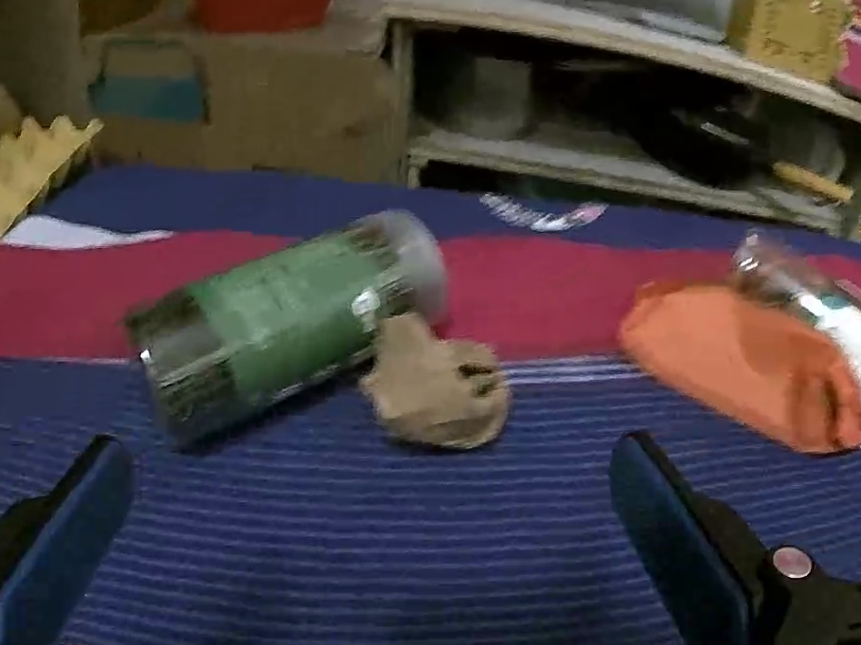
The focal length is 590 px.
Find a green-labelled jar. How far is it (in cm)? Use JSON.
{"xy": [233, 343], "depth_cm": 20.3}
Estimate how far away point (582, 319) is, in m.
0.28
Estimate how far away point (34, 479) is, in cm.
19.7
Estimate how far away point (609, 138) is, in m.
0.83
